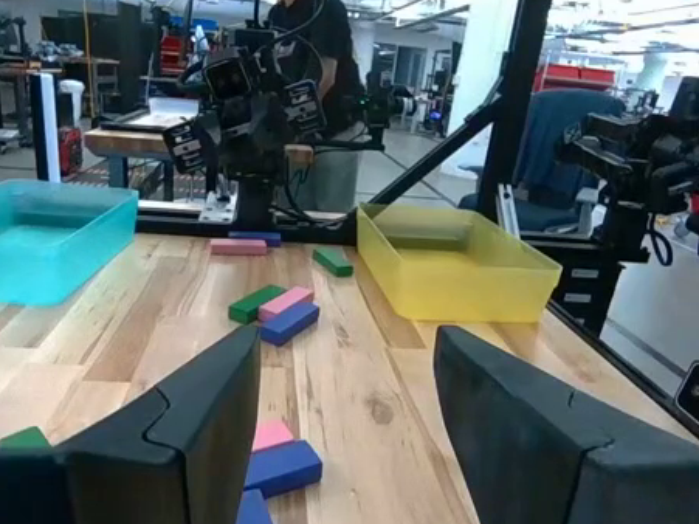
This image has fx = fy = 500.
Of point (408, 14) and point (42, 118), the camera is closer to point (42, 118).
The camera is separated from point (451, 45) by 4.2 m.
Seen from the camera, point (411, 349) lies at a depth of 0.5 m.
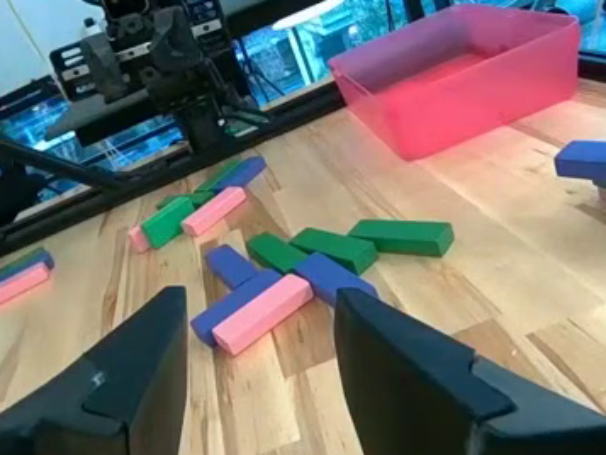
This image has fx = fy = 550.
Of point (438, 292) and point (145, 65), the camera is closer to point (438, 292).
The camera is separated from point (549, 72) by 0.5 m.
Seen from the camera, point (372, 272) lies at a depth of 0.4 m.
